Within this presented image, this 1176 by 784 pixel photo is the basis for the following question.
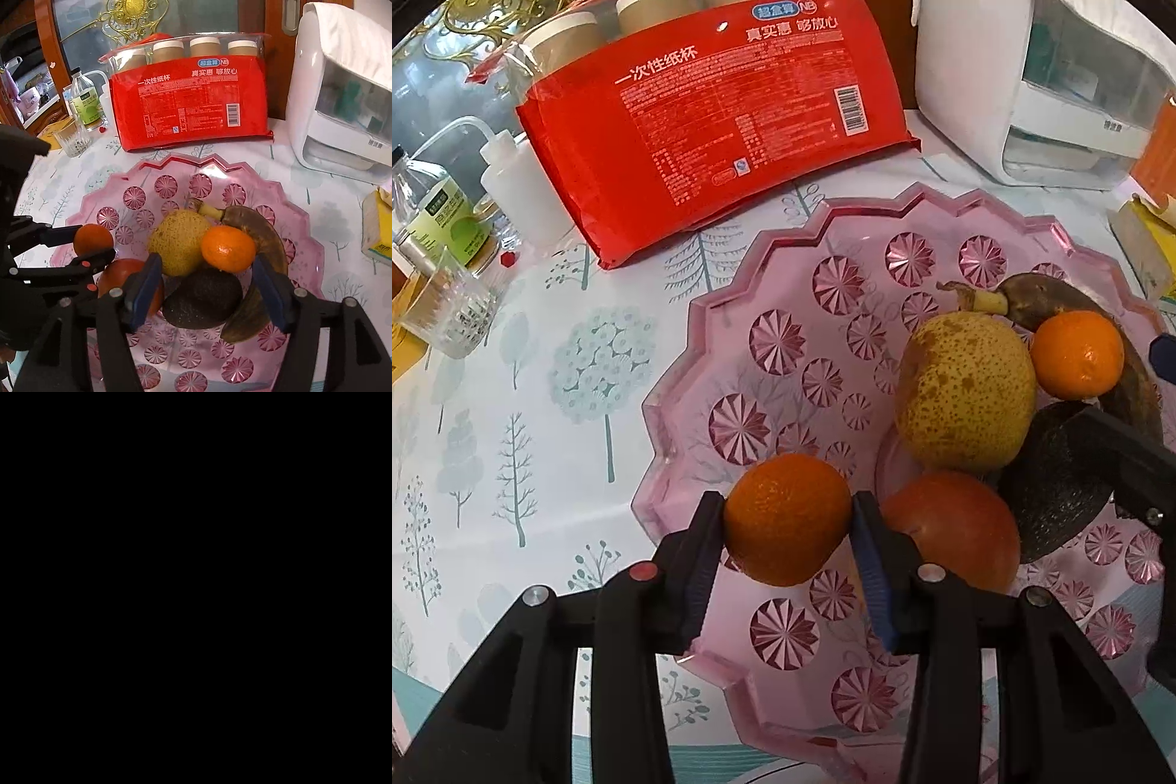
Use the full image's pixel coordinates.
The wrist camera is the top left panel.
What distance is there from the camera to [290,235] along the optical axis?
162mm

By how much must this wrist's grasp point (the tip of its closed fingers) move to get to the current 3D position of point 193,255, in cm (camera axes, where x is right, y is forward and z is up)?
(-1.1, 3.1, -0.8)

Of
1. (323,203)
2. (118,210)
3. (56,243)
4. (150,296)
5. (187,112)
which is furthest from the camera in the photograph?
(187,112)

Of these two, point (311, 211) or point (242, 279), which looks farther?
point (311, 211)

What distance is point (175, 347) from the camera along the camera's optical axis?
0.140 meters

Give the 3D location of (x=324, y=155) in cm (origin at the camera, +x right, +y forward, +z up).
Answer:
(22.1, 25.9, 7.4)

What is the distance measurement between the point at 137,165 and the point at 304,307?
22.2 centimetres

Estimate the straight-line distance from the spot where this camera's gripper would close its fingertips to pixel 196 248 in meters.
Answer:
0.033

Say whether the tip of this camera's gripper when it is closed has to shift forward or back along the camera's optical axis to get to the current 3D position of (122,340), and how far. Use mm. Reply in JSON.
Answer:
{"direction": "back", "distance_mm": 81}

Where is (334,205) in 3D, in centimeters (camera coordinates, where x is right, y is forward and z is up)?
(22.0, 23.4, -1.2)

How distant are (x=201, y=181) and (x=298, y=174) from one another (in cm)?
17.7

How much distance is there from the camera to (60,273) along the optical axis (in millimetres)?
92

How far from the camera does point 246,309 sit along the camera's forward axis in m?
0.123

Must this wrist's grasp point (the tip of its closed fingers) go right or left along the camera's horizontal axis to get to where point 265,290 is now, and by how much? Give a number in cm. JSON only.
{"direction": "right", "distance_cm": 2.8}

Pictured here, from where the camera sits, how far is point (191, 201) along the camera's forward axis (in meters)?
0.191

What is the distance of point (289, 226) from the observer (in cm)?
16.6

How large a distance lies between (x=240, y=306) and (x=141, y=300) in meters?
0.095

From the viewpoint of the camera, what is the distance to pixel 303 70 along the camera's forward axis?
0.196 m

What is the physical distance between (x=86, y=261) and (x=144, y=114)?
255 millimetres

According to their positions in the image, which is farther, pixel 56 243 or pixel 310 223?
pixel 310 223

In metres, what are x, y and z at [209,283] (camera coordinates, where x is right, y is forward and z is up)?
(0.011, 0.143, -0.074)

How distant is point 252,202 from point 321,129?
15.4 cm

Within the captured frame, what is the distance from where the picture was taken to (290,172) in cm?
28.4

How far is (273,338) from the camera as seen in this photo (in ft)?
0.369

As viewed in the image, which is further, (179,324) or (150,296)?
(179,324)

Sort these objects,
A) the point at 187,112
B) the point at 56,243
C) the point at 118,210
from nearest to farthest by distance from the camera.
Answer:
the point at 56,243, the point at 118,210, the point at 187,112

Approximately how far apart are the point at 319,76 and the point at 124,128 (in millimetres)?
323
